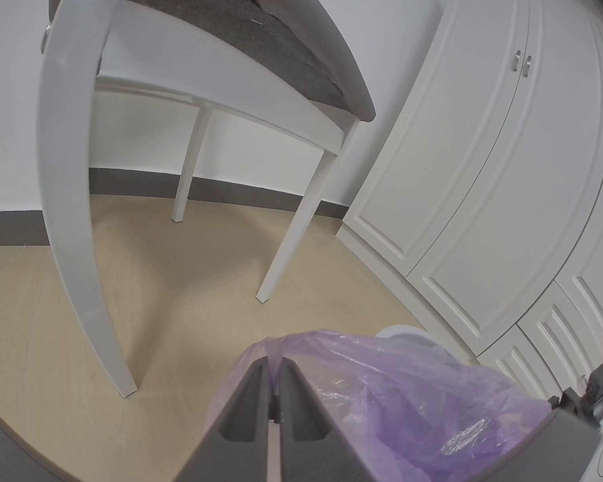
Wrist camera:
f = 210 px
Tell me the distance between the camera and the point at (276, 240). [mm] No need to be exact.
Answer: 741
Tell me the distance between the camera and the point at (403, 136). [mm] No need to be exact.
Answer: 777
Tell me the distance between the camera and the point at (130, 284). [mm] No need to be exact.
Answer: 319
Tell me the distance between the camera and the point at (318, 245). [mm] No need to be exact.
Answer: 868
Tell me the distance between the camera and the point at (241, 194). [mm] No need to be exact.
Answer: 835
